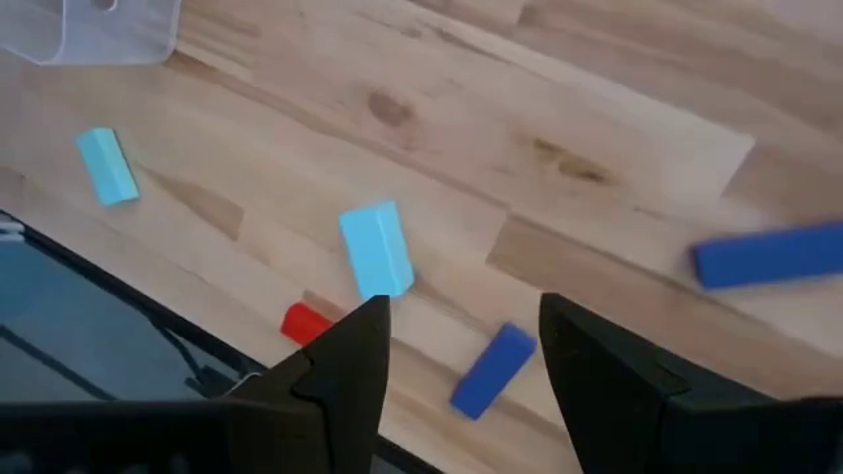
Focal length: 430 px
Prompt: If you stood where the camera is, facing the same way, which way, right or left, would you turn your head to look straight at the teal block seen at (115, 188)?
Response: Left

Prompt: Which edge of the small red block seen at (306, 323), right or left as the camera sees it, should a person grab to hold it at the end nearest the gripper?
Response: Right

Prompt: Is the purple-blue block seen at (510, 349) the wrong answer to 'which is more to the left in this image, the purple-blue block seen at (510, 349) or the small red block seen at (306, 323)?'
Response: Yes

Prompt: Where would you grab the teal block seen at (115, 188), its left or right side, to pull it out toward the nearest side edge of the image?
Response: Left

